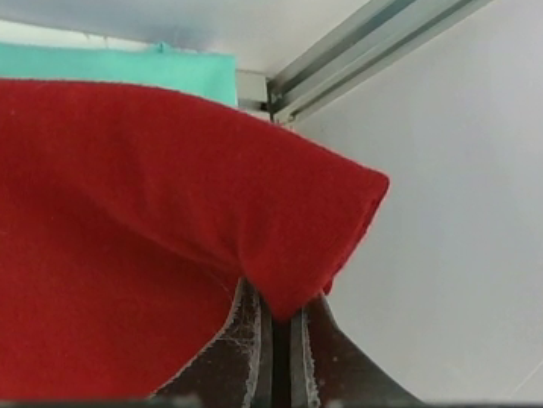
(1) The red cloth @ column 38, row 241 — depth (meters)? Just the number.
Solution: 0.177
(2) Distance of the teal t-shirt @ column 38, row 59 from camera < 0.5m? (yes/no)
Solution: Yes.
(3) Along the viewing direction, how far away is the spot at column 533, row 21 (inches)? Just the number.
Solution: 11.4
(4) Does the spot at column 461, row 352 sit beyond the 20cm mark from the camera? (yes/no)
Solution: Yes.
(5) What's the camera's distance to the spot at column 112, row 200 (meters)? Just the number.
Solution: 0.162
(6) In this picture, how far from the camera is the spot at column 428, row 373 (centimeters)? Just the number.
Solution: 34.6
